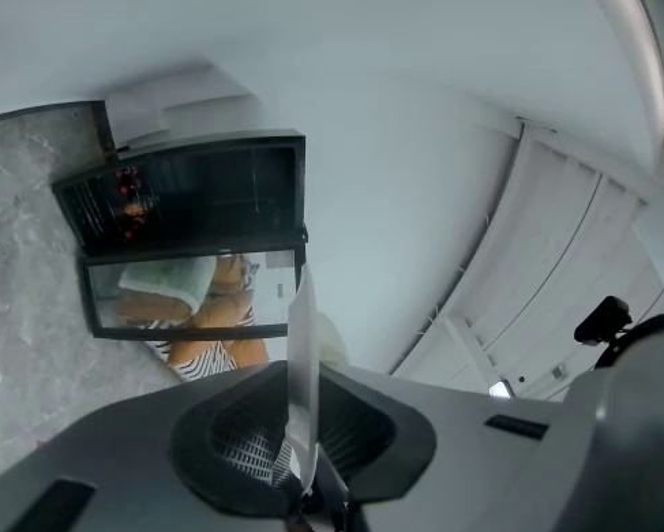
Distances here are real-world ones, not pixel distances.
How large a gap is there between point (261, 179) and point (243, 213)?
175mm

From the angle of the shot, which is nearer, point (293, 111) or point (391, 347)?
point (293, 111)

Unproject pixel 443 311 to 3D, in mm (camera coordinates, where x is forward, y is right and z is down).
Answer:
(2135, 1230, 497)

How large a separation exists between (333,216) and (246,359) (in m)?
1.539

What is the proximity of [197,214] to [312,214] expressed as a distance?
0.649m

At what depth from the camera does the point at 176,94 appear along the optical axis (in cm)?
58.9

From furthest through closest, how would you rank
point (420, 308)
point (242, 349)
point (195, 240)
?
point (420, 308), point (242, 349), point (195, 240)

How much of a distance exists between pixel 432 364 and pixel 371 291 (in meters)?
1.721

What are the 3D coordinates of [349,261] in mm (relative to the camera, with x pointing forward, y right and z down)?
(1512, 131, -35)

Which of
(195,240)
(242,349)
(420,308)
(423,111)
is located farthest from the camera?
(420,308)

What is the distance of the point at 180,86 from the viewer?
57.3 cm

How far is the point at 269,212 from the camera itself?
0.841 m

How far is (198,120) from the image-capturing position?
712mm

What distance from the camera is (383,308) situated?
2032 mm

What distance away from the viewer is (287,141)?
1.743 ft

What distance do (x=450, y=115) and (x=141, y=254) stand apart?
169.2cm

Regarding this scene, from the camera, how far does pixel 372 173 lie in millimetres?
1126

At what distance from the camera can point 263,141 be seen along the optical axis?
51.5 cm

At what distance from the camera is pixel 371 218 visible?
1.324m

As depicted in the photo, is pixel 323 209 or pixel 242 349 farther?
pixel 242 349

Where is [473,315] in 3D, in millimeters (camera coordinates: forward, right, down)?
(1947, 1485, 514)

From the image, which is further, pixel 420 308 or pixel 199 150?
pixel 420 308

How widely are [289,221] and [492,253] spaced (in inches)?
69.80
